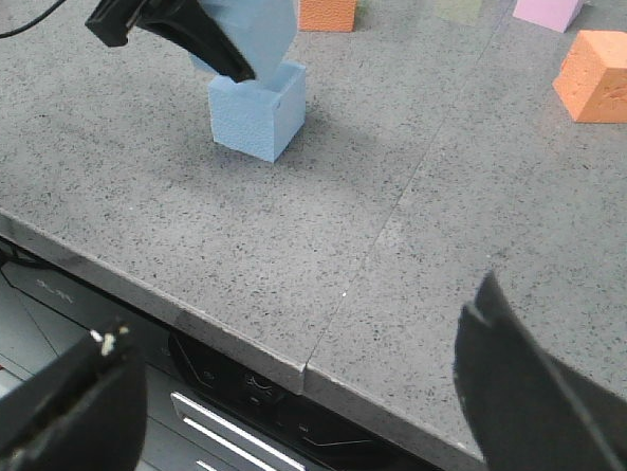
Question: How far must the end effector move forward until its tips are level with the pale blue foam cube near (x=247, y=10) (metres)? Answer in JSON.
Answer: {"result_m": 0.261}

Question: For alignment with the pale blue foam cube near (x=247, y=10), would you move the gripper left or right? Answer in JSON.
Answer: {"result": "left"}

